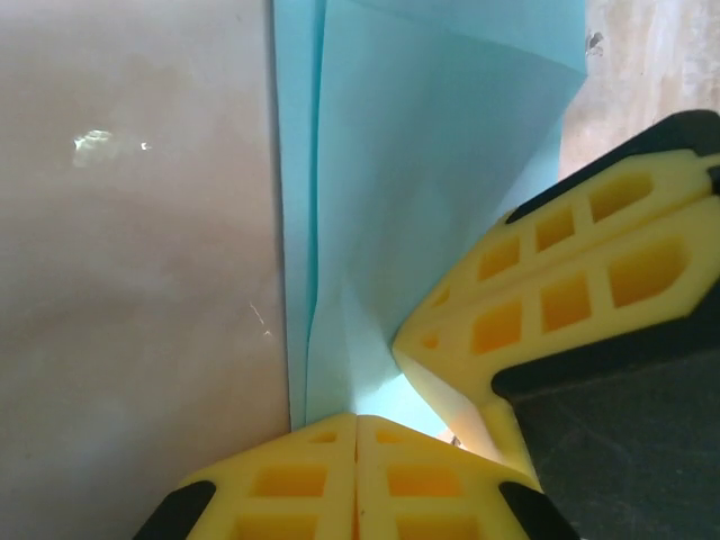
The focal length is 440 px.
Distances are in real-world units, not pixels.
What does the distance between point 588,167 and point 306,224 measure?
0.200 feet

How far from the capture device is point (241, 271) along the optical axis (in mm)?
70

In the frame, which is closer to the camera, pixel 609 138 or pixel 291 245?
pixel 291 245

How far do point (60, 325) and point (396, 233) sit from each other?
0.061 m

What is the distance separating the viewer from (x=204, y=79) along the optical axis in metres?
0.061

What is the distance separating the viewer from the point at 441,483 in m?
0.071

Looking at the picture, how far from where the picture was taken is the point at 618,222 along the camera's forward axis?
0.070 m

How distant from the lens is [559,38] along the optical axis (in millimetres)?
122

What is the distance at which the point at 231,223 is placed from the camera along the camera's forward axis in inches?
2.66

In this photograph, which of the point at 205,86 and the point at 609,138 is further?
the point at 609,138

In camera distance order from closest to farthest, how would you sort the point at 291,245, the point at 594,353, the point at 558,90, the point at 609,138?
the point at 594,353 → the point at 291,245 → the point at 558,90 → the point at 609,138

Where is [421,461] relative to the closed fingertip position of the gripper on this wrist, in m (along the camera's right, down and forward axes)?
(0.010, -0.004, -0.024)

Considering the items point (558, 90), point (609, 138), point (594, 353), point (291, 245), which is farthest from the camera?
point (609, 138)

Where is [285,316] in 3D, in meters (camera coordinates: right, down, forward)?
(-0.012, 0.007, 0.078)

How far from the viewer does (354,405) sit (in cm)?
9.4

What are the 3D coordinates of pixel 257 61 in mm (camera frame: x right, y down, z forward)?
(-14, -32, 65)

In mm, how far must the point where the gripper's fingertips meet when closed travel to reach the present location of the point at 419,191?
53

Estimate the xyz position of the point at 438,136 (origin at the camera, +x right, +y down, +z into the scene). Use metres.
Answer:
(0.018, -0.030, 0.096)

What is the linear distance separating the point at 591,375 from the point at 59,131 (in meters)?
0.069

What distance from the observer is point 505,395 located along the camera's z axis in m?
0.061

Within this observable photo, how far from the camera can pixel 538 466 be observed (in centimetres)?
6.3

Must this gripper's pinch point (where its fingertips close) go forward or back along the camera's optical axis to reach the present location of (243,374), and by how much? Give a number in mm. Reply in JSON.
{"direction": "back", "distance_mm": 20}

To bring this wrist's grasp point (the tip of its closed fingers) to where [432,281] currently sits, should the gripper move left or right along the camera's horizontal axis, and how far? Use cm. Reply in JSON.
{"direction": "right", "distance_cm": 1.8}

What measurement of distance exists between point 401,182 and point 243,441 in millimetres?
57

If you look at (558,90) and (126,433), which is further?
(558,90)

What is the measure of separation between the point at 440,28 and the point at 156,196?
67 mm

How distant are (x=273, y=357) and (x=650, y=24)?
0.187 meters
